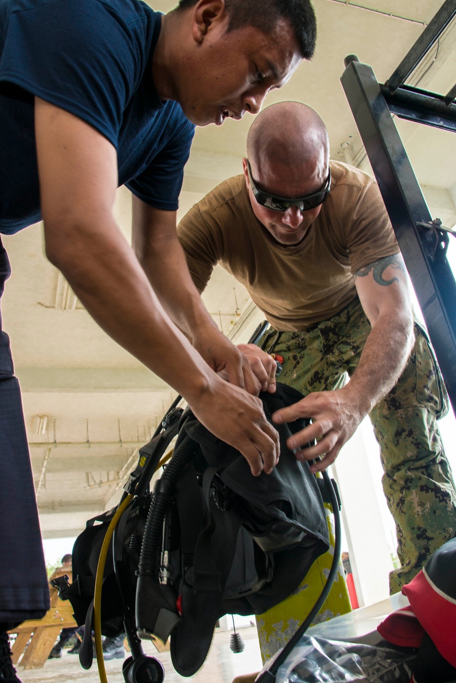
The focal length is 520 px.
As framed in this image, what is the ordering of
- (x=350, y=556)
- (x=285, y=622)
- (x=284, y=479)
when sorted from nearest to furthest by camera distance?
(x=284, y=479)
(x=285, y=622)
(x=350, y=556)

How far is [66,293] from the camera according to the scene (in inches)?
242

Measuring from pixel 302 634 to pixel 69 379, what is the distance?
7.52 meters

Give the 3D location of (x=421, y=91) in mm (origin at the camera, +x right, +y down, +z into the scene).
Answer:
(440, -568, 1194)

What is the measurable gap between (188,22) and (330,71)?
131 inches

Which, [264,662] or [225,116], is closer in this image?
[225,116]

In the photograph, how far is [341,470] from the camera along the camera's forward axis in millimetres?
5555

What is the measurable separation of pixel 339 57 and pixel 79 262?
12.5 feet

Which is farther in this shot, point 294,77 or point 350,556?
point 350,556

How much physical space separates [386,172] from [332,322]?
101 cm

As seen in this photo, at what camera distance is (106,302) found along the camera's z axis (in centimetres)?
77

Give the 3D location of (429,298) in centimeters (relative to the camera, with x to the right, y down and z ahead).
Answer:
(38, -8, 98)

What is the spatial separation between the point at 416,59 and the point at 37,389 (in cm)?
761

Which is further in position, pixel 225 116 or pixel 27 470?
pixel 225 116

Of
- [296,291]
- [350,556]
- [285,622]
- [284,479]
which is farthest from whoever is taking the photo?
[350,556]

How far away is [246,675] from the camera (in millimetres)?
1751

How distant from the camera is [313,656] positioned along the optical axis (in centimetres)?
89

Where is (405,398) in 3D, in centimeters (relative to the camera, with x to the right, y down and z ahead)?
(62, 20, 181)

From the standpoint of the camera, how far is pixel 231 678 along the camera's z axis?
89.2 inches

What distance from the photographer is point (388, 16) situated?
360cm

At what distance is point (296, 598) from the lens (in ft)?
4.99

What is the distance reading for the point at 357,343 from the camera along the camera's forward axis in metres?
1.98

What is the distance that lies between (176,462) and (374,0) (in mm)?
3655
